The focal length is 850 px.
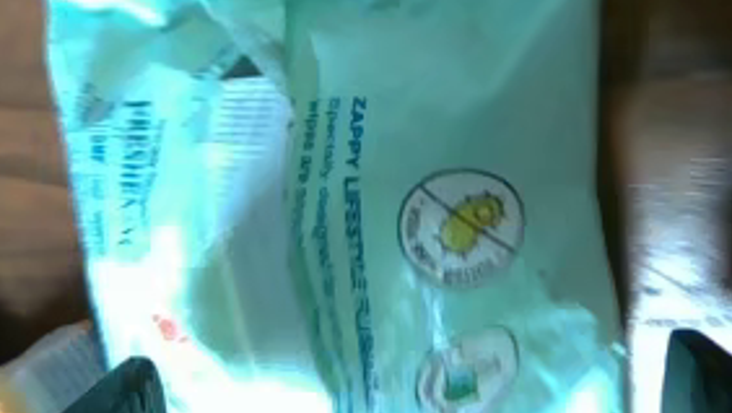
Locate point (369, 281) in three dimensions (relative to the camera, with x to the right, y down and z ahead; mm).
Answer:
(1, 8, 94)

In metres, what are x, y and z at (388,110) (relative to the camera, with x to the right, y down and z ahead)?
(0.002, -0.010, 0.089)

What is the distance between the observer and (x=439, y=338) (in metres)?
0.10

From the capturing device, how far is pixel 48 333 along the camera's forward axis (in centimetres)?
17.1

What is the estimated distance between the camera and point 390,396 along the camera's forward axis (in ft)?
0.32

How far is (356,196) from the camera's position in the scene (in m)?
0.09

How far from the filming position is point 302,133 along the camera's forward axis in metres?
0.09

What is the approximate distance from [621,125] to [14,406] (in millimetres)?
114

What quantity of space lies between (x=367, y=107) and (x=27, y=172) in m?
0.11

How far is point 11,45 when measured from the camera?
16.3cm

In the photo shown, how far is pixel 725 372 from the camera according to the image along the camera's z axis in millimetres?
82

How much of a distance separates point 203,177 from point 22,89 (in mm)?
86

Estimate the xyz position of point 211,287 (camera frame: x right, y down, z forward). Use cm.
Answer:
(-1.8, 0.9, 9.9)

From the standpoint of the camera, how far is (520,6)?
8.9 cm

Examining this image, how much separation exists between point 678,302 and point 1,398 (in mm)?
114

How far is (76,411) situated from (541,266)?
51 mm

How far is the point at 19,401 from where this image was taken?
154 mm

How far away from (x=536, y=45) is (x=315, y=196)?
2.9 centimetres
